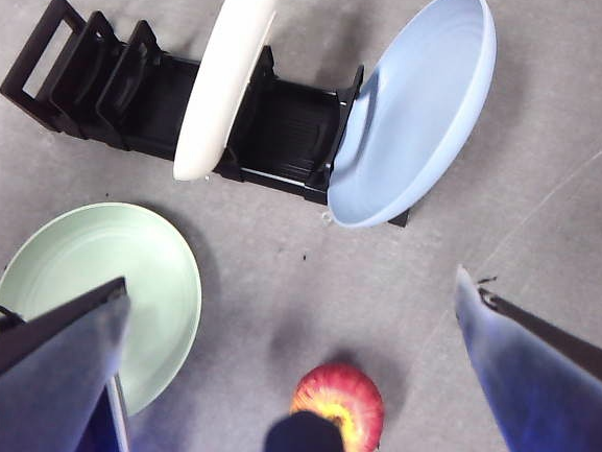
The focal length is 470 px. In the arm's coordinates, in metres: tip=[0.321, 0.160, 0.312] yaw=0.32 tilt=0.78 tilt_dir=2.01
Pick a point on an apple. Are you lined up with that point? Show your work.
Apple: pixel (338, 395)
Where the gripper would land if lowered straight down: (329, 360)
Offset right in the image ≈ 0.007 m
Offset up in the image ≈ -0.023 m
Image right, in the arm's axes = (cos(yaw), sin(yaw)) = (cos(0.32), sin(0.32)) = (0.949, 0.315)
Image up, in the arm's axes = (-sin(yaw), cos(yaw)) = (-0.315, 0.949)
Move = offset right · image right + offset up · image up = 0.007 · (0.949, 0.315) + (-0.023) · (-0.315, 0.949) = (0.014, -0.020) m
New position = tip + move = (0.321, 0.160) + (0.014, -0.020) = (0.335, 0.140) m
Distance to move = √(0.014² + (-0.020)²) = 0.024 m
Lined up (within 0.02 m)? 0.024 ≥ 0.02, so no
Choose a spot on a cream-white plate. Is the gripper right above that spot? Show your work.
Cream-white plate: pixel (229, 61)
Where the gripper would land if lowered straight down: (329, 360)
Offset right in the image ≈ -0.056 m
Offset up in the image ≈ 0.170 m
Image right, in the arm's axes = (cos(yaw), sin(yaw)) = (cos(0.32), sin(0.32)) = (0.949, 0.315)
Image up, in the arm's axes = (-sin(yaw), cos(yaw)) = (-0.315, 0.949)
Move = offset right · image right + offset up · image up = -0.056 · (0.949, 0.315) + 0.170 · (-0.315, 0.949) = (-0.107, 0.144) m
New position = tip + move = (0.321, 0.160) + (-0.107, 0.144) = (0.214, 0.304) m
Distance to move = √((-0.107)² + 0.144²) = 0.179 m
Lined up (within 0.02 m)? 0.179 ≥ 0.02, so no
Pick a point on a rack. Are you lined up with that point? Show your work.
Rack: pixel (113, 88)
Where the gripper would land if lowered straight down: (329, 360)
Offset right in the image ≈ -0.200 m
Offset up in the image ≈ 0.242 m
Image right, in the arm's axes = (cos(yaw), sin(yaw)) = (cos(0.32), sin(0.32)) = (0.949, 0.315)
Image up, in the arm's axes = (-sin(yaw), cos(yaw)) = (-0.315, 0.949)
Move = offset right · image right + offset up · image up = -0.200 · (0.949, 0.315) + 0.242 · (-0.315, 0.949) = (-0.266, 0.167) m
New position = tip + move = (0.321, 0.160) + (-0.266, 0.167) = (0.055, 0.327) m
Distance to move = √((-0.266)² + 0.167²) = 0.314 m
Lined up (within 0.02 m)? 0.314 ≥ 0.02, so no
